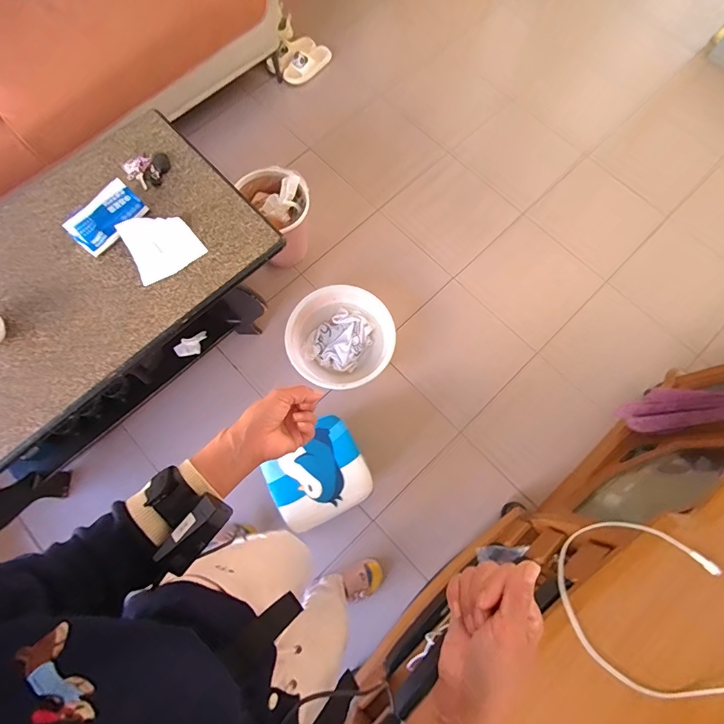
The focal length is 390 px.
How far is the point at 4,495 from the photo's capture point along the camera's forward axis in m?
1.03

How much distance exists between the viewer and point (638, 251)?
56.92 inches

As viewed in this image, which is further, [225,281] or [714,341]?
[714,341]

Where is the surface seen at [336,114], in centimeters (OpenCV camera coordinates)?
(-11.1, -106.1, 169.0)

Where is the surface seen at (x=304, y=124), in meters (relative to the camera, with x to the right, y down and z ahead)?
(-0.243, -1.011, 1.676)

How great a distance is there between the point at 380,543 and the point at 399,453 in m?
0.28

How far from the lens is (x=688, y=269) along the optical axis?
142.3 centimetres

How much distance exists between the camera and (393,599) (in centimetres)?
114.3

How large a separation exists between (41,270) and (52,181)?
0.24 meters

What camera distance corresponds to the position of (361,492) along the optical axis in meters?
1.06

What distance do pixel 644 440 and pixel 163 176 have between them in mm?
1492

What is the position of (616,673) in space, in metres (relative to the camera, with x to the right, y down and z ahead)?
(0.381, 0.466, 0.590)

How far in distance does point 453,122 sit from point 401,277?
79.5cm

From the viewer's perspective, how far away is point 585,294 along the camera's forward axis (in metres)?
1.41

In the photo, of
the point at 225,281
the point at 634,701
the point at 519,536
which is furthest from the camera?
the point at 519,536

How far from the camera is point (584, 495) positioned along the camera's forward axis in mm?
1104

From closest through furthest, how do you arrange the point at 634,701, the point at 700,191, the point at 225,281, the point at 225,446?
the point at 225,446, the point at 634,701, the point at 225,281, the point at 700,191

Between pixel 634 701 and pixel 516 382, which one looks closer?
pixel 634 701

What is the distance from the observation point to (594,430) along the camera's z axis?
4.179 feet

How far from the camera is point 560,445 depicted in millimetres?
1275

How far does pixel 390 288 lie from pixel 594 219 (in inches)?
32.64

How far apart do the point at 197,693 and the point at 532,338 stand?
135.7 cm

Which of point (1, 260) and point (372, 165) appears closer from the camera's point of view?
point (1, 260)
